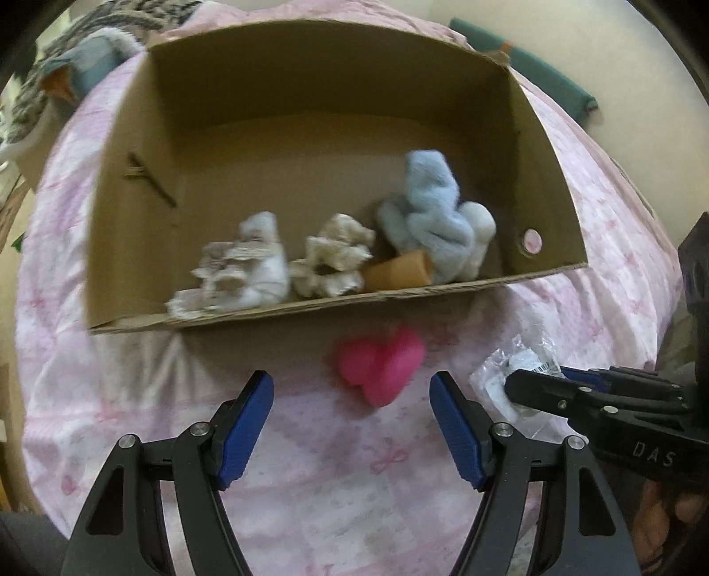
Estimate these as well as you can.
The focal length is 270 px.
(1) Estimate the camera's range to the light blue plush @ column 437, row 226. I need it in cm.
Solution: 15.1 centimetres
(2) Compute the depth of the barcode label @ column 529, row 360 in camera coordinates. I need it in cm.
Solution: 13.0 centimetres
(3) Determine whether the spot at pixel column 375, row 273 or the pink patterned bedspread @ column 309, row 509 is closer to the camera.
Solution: The pink patterned bedspread @ column 309, row 509
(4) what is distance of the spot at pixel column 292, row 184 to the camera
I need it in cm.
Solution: 19.4 centimetres
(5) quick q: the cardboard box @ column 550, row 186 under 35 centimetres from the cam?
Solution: Yes
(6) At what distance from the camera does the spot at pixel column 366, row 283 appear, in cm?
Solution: 19.1 centimetres
